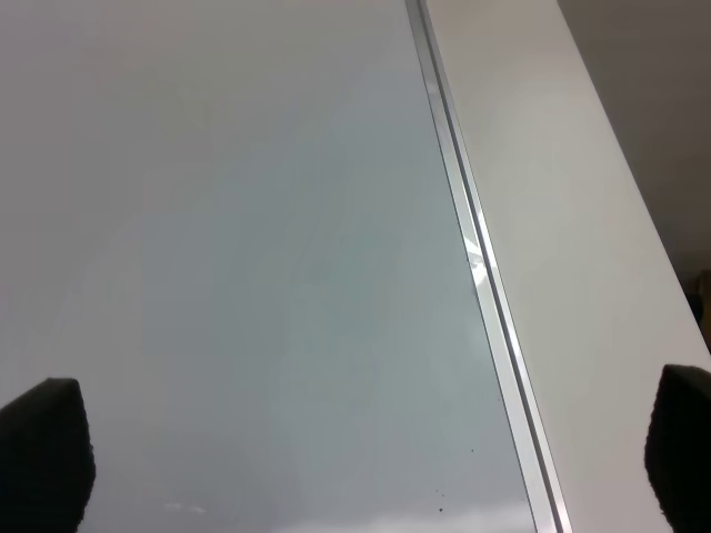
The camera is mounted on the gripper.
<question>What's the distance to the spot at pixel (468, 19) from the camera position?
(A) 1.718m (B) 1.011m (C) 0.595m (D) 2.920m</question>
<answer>(C)</answer>
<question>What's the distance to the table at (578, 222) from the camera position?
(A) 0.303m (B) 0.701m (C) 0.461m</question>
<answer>(C)</answer>
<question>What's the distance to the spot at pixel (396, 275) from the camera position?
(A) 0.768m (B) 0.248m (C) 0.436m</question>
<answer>(C)</answer>
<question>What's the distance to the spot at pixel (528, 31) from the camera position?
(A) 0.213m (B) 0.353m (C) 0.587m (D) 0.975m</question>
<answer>(C)</answer>
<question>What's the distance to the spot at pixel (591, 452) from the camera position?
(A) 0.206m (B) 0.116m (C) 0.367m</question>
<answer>(C)</answer>
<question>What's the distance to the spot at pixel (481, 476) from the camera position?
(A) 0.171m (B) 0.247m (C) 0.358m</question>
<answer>(C)</answer>
